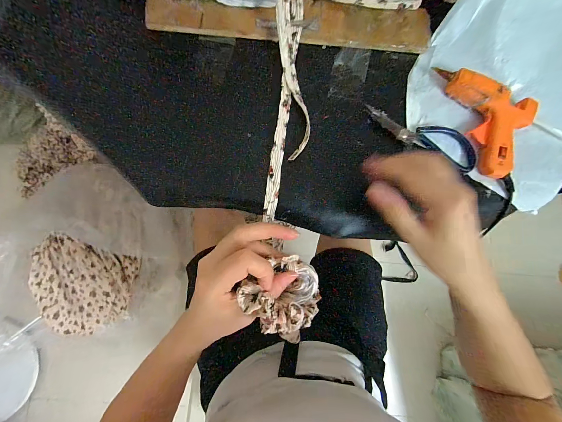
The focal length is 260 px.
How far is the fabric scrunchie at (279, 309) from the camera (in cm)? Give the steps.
Endpoints: (292, 254), (292, 343)
Actual size ≈ 8.4 cm
Size in the image = 343 - 254 = 89 px
Distance from the camera = focal length * actual size / size in the image = 260 * 8.4 / 89 = 24.5 cm
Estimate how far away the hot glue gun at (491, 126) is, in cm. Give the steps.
Endpoints: (433, 68), (537, 112)
Actual size ≈ 14.9 cm
Size in the image = sqrt((537 - 433)^2 + (112 - 68)^2) = 113 px
Distance from the camera = focal length * actual size / size in the image = 260 * 14.9 / 113 = 34.3 cm
